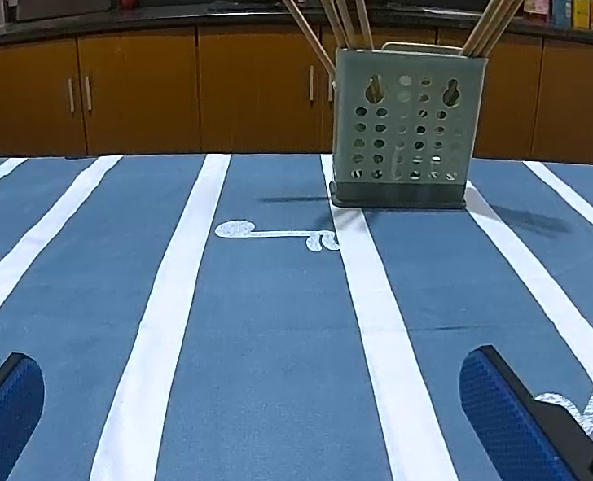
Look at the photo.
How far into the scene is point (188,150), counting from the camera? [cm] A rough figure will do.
That's 159 centimeters.

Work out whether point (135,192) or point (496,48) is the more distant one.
Point (496,48) is the more distant one.

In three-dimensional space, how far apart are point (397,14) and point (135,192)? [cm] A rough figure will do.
My estimate is 128 centimeters.

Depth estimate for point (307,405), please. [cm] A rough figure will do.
Approximately 24 centimeters.

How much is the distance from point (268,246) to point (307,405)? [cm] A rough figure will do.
Just about 17 centimeters.

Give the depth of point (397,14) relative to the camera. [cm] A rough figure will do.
Depth: 146 centimeters.

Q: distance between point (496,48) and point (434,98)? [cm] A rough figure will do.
approx 134 centimeters

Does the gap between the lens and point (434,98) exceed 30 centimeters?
yes

